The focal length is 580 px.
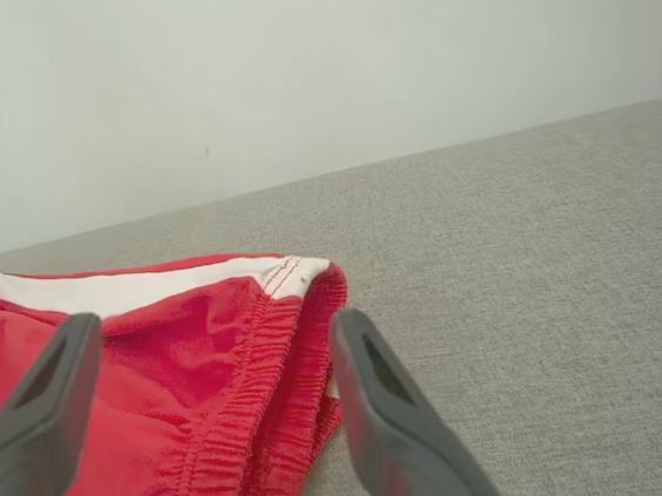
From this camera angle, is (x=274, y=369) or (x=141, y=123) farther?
(x=141, y=123)

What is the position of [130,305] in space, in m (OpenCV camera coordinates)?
(-0.088, 0.025, 0.242)

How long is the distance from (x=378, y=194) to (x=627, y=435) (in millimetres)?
228

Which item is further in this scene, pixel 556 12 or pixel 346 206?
pixel 556 12

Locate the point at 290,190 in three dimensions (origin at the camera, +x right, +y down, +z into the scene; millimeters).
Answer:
(-31, -44, 443)

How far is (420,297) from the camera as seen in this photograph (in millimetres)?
278

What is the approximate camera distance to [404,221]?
34.8 cm

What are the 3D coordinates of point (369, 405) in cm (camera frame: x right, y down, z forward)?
(0.6, 2.4, 8.7)

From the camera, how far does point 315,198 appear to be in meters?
0.41

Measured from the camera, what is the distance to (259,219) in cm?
39.9

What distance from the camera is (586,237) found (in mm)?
299

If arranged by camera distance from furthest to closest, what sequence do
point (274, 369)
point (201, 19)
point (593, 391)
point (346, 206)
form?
point (201, 19) → point (346, 206) → point (593, 391) → point (274, 369)

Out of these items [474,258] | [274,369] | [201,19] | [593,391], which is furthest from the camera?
[201,19]

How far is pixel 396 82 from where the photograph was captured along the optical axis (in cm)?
59.3

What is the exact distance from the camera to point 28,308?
0.28 metres

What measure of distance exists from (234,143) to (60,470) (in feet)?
1.81

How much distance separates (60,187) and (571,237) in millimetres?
530

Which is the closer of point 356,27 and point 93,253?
point 93,253

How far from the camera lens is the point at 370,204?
1.250 feet

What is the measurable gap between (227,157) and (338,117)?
12.2cm

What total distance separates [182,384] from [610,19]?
1.774 ft

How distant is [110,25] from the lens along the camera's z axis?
55.4 centimetres

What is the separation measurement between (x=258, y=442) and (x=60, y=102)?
1.691 feet
